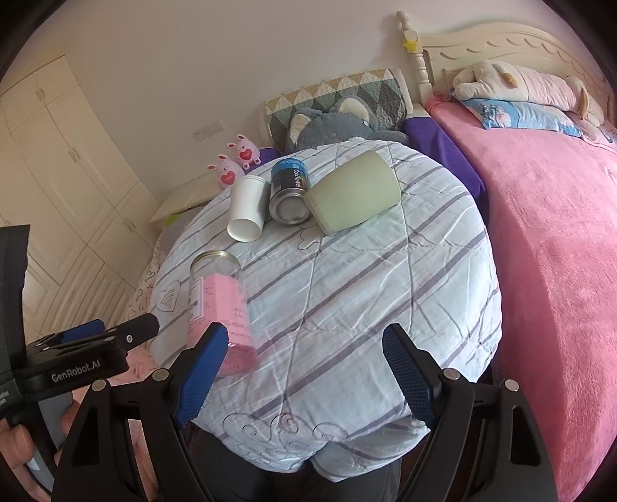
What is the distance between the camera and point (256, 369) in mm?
219

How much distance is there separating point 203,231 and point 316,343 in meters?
0.351

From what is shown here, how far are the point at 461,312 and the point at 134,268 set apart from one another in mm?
2210

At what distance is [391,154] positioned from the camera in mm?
378

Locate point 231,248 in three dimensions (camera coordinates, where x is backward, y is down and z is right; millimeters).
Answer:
(-368, -26, -114)

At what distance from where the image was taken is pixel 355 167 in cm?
25.9

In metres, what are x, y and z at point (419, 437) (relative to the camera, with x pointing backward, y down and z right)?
(-0.170, 0.172, 0.116)

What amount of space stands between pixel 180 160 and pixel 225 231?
1584 mm

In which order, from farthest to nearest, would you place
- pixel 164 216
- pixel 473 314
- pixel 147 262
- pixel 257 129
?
pixel 147 262 → pixel 164 216 → pixel 257 129 → pixel 473 314

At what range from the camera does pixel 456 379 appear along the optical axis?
6.4 cm

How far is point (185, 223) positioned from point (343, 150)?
1.082m

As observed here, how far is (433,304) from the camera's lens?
0.630 feet

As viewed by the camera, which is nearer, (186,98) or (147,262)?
(186,98)

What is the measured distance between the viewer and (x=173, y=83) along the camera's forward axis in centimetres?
102.7

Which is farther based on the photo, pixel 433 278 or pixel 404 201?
pixel 404 201

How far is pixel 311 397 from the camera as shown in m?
0.182

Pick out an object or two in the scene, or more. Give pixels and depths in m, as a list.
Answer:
- jar (219, 305): 0.216 m

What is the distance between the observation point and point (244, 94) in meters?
1.097
